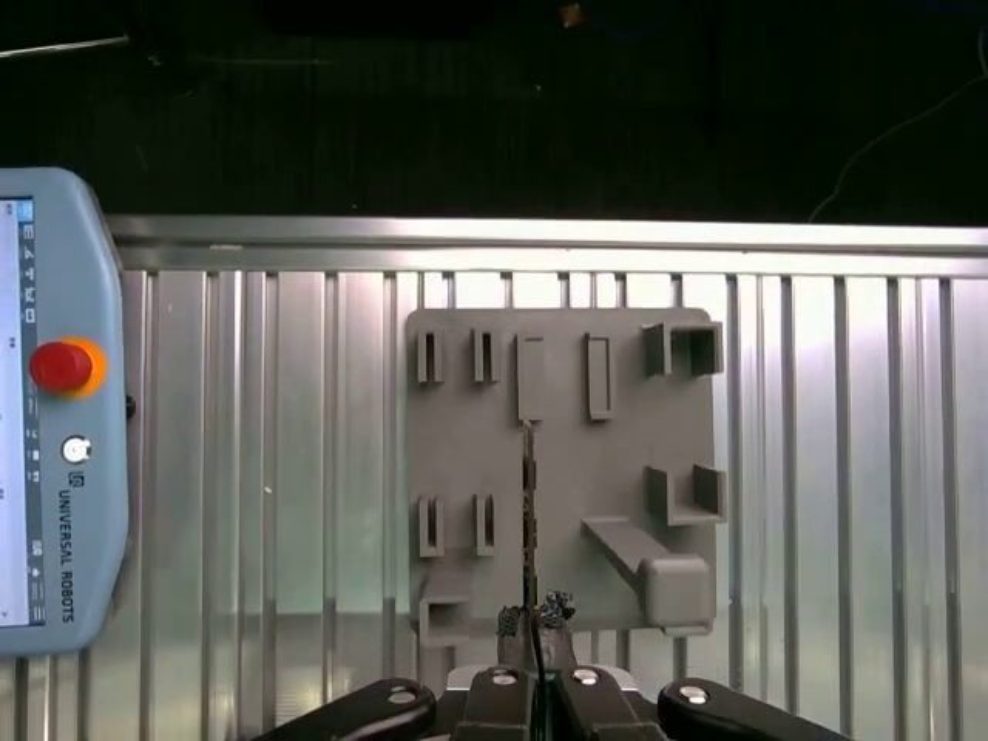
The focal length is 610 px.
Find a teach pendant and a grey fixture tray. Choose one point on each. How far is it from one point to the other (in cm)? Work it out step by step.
Teach pendant: pixel (54, 416), depth ~ 36.5 cm
Grey fixture tray: pixel (618, 448), depth ~ 41.4 cm
Offset across the image ~ 35.0 cm
Depth offset = 41.4 - 36.5 = 4.9 cm
Distance = sqrt(offset across the image**2 + depth offset**2) = sqrt(35.0**2 + 4.9**2) = 35.3 cm
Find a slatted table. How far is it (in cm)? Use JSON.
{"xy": [865, 463], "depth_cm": 43.1}
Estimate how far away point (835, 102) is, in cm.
130.1
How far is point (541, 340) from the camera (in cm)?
40.4
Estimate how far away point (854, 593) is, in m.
0.43
